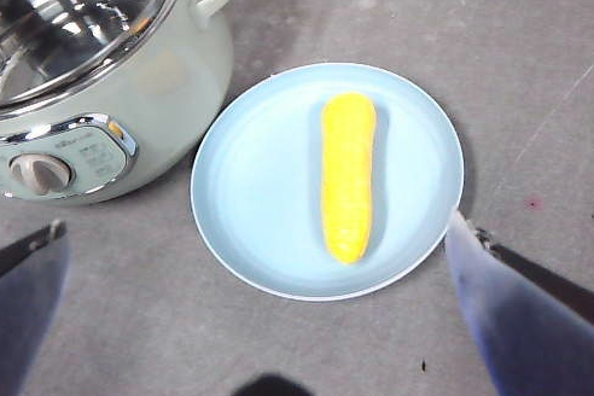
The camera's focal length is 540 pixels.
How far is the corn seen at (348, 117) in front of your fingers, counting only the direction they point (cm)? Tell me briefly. I'd say 26.6cm.
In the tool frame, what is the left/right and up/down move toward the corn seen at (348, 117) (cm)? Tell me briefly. Move the gripper 6.4cm right and 6.5cm down.
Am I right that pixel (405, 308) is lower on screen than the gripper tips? Yes.
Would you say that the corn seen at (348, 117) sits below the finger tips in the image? No.
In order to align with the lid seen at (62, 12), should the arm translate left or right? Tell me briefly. Hmm, left.
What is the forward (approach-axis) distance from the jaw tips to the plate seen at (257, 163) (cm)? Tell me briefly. 28.5cm from the fingertips.
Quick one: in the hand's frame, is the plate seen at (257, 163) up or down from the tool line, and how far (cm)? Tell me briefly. The gripper should go 11.1cm down.
